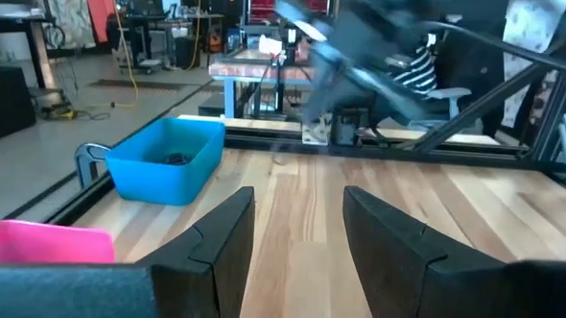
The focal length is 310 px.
Prompt: Which side of centre, right or left, is the only one the blue basket at <152, 182> is absent from?
Response: right

Prompt: If the photo were flipped vertically, which side would the pink basket at <7, 241> be on, right or left?
Response: left

